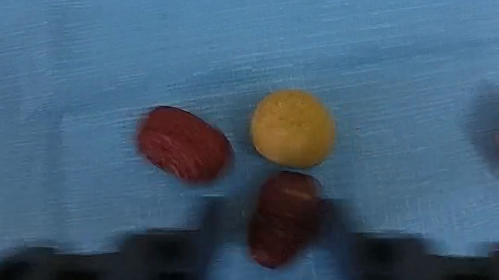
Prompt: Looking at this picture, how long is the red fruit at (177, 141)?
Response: 32 mm

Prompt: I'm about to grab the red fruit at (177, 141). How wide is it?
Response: 20 mm

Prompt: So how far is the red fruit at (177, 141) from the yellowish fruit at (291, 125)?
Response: 37 mm

